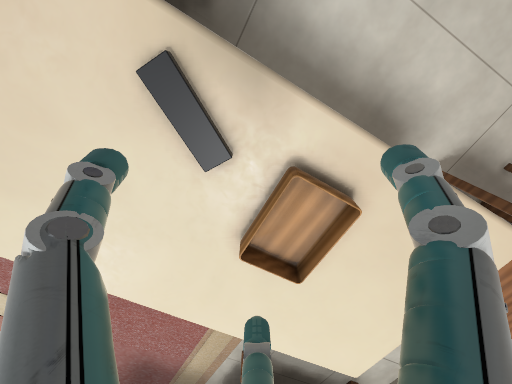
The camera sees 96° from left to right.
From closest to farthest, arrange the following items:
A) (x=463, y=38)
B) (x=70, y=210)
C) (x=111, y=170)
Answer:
(x=70, y=210)
(x=111, y=170)
(x=463, y=38)

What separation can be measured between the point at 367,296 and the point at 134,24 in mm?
626

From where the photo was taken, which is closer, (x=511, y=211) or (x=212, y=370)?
(x=511, y=211)

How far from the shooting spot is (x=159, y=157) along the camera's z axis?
1.199ft

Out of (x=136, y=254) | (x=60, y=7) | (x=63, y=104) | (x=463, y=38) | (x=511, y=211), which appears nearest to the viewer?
(x=60, y=7)

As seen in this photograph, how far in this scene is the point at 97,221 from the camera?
7.3cm

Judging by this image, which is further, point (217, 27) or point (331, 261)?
point (217, 27)

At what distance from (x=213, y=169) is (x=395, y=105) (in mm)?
835

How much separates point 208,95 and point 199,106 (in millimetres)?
24

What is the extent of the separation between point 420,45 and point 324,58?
32.8cm

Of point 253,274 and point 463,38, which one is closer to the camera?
point 253,274

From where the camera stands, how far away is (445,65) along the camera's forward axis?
2.700ft

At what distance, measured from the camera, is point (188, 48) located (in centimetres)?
30.3

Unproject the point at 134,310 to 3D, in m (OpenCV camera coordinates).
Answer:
(-0.685, 0.668, 1.306)

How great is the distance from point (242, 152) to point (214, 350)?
1.550 m

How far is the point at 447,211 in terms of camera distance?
2.69 inches

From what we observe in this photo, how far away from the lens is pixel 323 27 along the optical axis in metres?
0.772

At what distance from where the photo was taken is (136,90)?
324 millimetres

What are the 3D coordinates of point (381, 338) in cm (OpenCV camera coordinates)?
(30.6, 35.7, 56.4)

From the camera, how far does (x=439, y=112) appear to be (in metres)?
0.891

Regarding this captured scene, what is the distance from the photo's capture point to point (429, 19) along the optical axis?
0.765 meters

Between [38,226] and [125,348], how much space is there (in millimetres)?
1860

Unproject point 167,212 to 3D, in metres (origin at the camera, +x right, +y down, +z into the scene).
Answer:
(-0.156, 0.036, 0.408)
